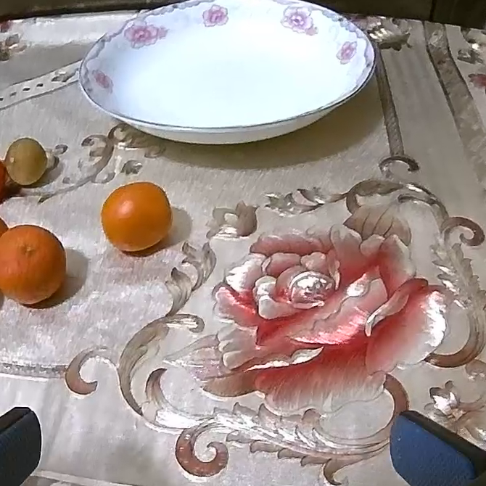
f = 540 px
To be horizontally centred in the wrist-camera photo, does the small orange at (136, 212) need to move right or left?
right

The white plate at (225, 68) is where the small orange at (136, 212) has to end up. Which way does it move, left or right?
right

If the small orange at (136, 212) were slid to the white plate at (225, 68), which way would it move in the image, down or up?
up

